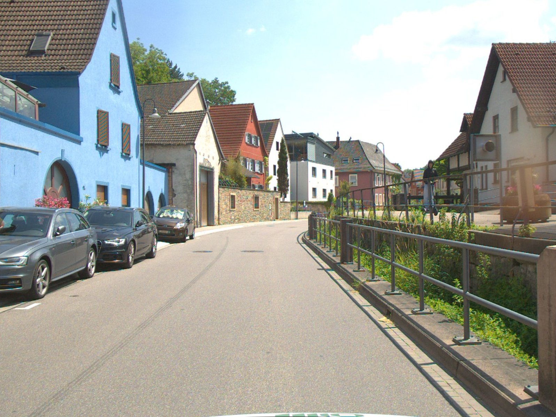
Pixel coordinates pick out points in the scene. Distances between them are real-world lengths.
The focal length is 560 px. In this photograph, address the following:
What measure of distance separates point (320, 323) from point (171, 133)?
110 ft

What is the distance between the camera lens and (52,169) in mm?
20387

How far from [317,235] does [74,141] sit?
1029cm

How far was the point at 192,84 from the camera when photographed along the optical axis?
46.7 metres

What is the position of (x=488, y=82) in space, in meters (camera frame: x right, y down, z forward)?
(12.64, -7.21, 33.49)

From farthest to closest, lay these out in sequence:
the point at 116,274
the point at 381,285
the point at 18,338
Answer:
the point at 116,274 → the point at 381,285 → the point at 18,338

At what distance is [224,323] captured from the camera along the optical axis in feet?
24.8

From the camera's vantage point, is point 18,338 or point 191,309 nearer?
point 18,338

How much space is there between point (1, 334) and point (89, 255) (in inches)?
197

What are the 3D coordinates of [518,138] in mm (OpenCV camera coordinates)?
(13022, -3629, 30136)

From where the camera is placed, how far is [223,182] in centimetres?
5193

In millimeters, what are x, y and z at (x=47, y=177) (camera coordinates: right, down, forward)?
(-7783, -996, 19083)

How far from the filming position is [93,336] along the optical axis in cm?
672

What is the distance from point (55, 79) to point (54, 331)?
57.1 feet

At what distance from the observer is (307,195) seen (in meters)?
78.6

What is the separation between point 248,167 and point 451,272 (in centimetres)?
4823

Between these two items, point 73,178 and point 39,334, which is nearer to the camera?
point 39,334

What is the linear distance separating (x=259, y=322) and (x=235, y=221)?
40226 millimetres

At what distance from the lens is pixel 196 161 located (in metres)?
39.0

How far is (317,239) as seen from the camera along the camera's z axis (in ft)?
78.4

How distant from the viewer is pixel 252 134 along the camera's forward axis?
193 feet

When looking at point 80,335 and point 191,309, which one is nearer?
point 80,335

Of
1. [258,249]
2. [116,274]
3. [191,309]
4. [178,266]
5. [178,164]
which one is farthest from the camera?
[178,164]
